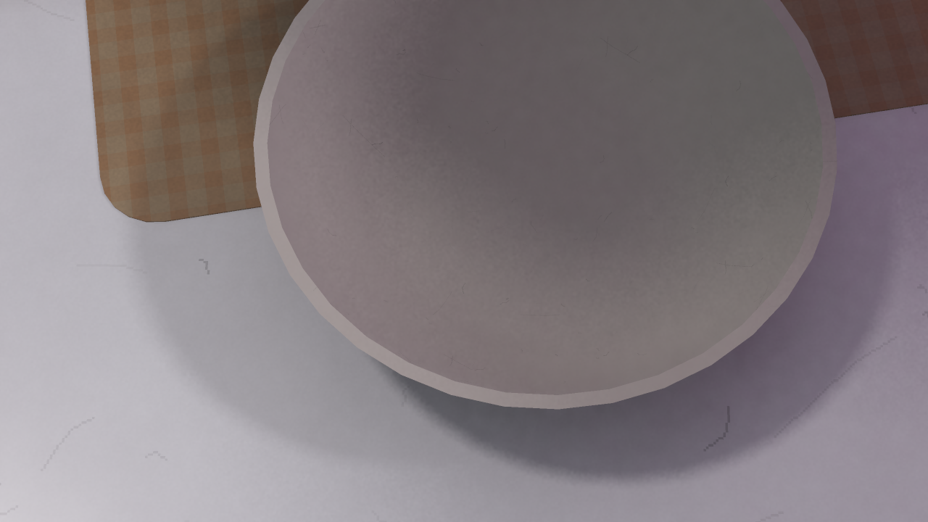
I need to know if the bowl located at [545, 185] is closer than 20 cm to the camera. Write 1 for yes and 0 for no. 0
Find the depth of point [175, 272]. approximately 38.7 cm
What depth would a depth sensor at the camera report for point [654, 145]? approximately 39.3 cm
